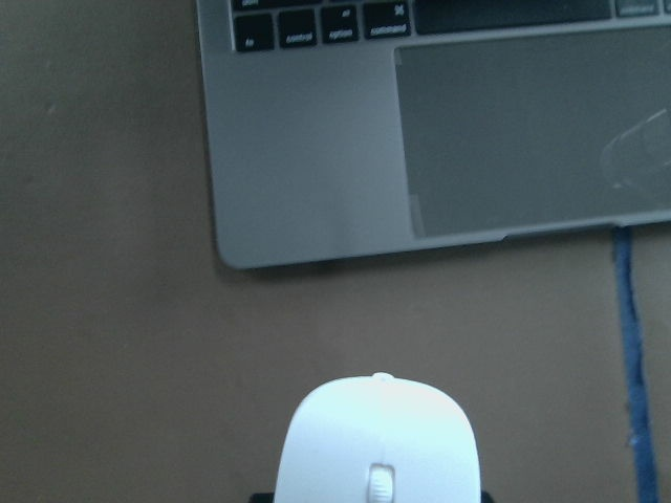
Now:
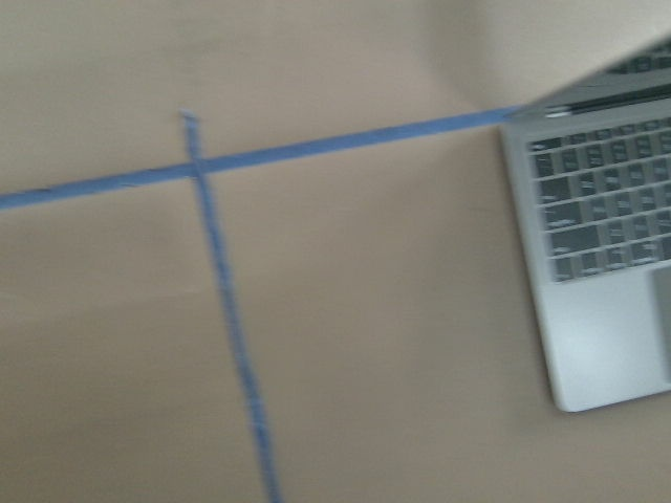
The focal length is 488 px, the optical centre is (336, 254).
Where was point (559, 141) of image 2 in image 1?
out of view
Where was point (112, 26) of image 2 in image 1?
out of view
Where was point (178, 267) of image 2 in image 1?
out of view
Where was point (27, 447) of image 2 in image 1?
out of view
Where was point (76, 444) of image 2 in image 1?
out of view
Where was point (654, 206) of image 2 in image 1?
out of view
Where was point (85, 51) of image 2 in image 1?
out of view
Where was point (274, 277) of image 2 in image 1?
out of view
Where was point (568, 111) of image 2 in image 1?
out of view
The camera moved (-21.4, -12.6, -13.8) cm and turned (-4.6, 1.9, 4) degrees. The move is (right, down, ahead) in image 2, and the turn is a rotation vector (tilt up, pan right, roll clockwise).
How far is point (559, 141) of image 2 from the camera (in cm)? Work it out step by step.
Same point in image 1: out of view, so can't triangulate
Depth by eye ≈ 34.5 cm
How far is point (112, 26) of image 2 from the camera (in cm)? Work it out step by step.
Same point in image 1: out of view, so can't triangulate
Depth by eye ≈ 32.5 cm
